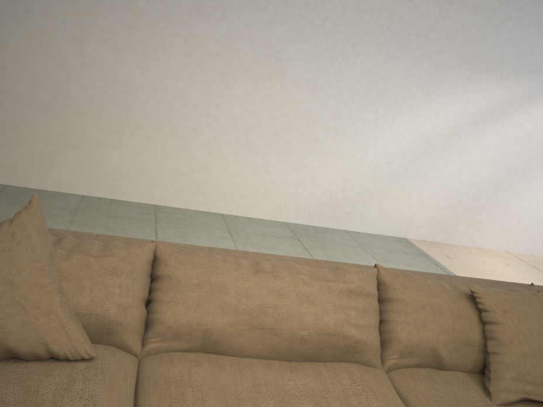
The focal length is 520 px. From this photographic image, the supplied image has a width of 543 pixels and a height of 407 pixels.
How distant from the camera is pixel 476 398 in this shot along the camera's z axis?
5.63 feet

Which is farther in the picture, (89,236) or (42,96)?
(42,96)

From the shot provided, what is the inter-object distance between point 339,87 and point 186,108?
135 cm

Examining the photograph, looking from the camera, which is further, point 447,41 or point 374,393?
point 447,41

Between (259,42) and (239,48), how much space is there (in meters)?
0.17

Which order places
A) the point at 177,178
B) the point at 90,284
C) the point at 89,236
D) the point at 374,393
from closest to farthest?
the point at 90,284
the point at 374,393
the point at 89,236
the point at 177,178

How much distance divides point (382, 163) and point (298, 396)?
11.5ft

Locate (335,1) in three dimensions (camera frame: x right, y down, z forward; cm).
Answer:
(55, -171, 424)

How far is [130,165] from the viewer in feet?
14.0

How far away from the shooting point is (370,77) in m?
4.51

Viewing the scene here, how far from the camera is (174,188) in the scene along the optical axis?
4394 millimetres

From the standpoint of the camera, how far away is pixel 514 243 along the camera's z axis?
5348mm

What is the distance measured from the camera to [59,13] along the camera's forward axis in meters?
3.80

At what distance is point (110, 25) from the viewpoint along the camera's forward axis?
391 centimetres

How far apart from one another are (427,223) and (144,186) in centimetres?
270

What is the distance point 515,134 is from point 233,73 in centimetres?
282

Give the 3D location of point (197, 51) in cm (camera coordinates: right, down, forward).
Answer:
(-60, -124, 411)

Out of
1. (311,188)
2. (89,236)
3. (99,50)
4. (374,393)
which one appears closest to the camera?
(374,393)

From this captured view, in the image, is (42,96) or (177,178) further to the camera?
(177,178)

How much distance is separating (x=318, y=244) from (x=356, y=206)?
0.75 metres

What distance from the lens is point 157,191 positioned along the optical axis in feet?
14.3

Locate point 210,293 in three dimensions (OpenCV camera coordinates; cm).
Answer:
(-19, 28, 161)

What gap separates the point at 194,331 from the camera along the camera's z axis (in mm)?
1578
